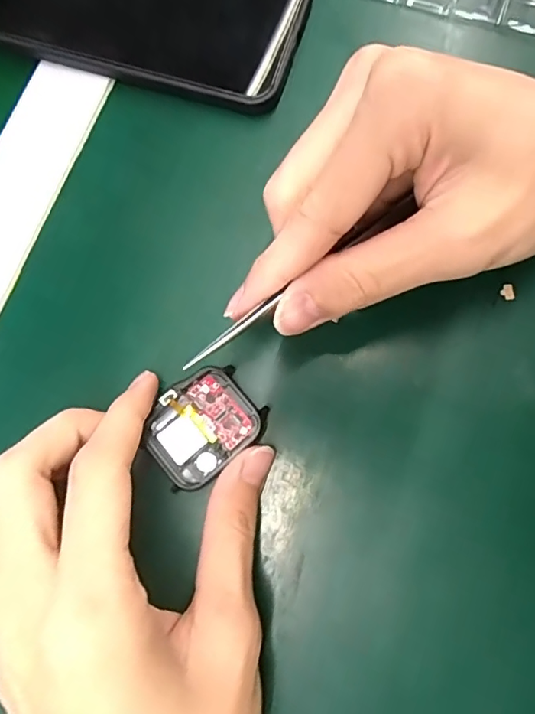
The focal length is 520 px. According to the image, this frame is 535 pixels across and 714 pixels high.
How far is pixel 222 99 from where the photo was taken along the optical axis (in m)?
0.237

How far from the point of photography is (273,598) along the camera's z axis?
20.1cm

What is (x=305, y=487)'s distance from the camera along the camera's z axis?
8.36 inches

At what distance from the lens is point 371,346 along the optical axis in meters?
0.223

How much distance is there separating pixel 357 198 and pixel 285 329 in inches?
2.03

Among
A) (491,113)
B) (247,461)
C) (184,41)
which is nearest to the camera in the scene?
(491,113)

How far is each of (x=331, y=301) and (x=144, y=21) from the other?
0.574 ft

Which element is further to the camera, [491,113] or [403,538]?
[403,538]

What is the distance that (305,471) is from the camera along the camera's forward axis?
214 millimetres

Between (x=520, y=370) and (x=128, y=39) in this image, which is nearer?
(x=520, y=370)

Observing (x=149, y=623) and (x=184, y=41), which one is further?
(x=184, y=41)

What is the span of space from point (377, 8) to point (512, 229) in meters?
0.159

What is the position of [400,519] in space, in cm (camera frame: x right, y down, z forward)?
(5.4, 6.5, 21.0)

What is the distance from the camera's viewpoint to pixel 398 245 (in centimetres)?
16.9

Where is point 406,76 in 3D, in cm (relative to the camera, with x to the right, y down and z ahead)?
(4.1, -8.2, 14.7)

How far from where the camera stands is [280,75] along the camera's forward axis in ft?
0.775

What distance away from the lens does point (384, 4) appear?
0.808 feet

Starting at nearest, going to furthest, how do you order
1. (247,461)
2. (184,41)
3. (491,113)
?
(491,113) → (247,461) → (184,41)

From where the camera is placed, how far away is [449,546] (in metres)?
0.206

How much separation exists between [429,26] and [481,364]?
16.9 cm

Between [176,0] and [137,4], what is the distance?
0.019 meters

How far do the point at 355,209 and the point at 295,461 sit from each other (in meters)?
0.106

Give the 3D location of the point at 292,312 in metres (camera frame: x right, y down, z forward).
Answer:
(0.009, -0.016, 0.182)
